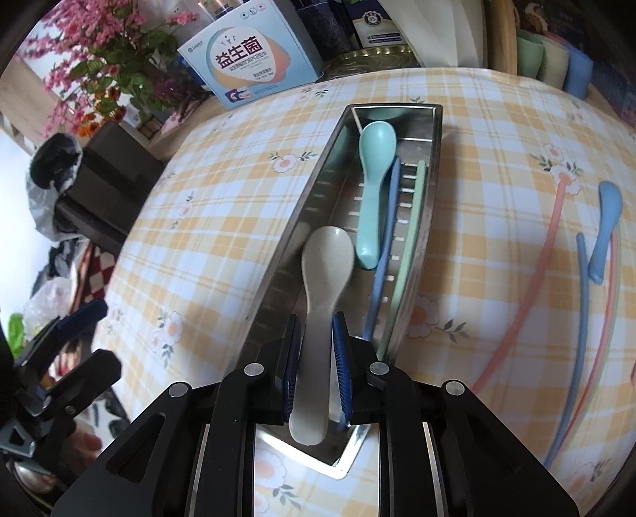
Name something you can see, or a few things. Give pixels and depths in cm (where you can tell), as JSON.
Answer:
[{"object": "green chopstick", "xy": [412, 239]}, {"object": "teal spoon", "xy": [374, 187], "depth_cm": 18.5}, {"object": "blue chopstick", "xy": [582, 318]}, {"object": "blue spoon", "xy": [606, 227]}, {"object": "long steel utensil tray", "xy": [310, 199], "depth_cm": 18.0}, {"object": "dark chair", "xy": [107, 187]}]

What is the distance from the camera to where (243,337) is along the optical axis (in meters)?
0.15

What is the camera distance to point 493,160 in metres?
0.17

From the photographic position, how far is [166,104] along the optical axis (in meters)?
0.67

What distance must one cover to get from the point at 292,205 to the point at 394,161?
0.11 m

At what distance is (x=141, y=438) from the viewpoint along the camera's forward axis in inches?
1.66

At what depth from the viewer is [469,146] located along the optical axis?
0.18m

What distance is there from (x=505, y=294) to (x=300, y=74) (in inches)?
20.59

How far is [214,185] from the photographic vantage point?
0.32m

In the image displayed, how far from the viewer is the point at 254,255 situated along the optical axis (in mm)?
230

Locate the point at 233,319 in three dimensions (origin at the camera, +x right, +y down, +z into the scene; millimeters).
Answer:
(-72, 49, 209)

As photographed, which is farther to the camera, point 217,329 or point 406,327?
point 217,329

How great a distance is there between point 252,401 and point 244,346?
8.5 centimetres

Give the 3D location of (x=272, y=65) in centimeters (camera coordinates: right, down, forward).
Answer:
(-8.6, -41.8, 38.8)

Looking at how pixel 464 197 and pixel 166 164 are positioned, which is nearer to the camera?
pixel 464 197

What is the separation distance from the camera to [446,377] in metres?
0.13

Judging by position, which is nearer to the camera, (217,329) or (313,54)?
(217,329)

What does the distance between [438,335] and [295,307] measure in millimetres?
106
